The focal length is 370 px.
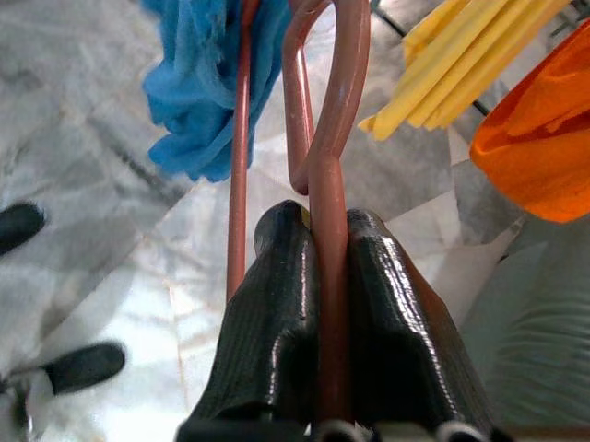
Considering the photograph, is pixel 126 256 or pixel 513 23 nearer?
pixel 513 23

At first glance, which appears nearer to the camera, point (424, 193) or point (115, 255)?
point (115, 255)

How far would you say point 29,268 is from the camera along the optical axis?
25.59 inches

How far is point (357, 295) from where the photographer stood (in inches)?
2.66

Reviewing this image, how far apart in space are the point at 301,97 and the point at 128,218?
2.249 feet

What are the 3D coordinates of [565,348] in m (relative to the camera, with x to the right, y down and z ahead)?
(0.371, 0.180, 0.509)

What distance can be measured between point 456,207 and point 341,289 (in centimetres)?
98.7

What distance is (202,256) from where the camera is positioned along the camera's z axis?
0.743 m

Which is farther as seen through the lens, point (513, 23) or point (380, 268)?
point (513, 23)

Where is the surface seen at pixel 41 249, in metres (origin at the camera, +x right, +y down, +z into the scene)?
(-0.456, 0.056, 0.662)

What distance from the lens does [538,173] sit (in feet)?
1.839

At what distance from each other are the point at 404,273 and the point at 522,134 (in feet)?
2.081

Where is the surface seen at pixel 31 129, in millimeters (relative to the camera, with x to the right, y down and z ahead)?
(-510, -171, 714)

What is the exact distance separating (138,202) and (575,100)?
2.434 feet

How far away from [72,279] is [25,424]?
1.097 feet

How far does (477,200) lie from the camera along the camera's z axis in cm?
99.6

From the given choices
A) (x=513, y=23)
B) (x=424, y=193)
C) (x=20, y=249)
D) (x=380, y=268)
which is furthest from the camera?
(x=424, y=193)

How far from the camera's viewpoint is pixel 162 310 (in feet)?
2.283

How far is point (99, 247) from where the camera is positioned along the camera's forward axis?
0.691 m

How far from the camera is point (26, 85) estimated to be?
738 millimetres

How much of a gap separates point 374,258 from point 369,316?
0.011 meters

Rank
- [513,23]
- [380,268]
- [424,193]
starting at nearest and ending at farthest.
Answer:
[380,268]
[513,23]
[424,193]

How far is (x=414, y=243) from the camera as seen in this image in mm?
897
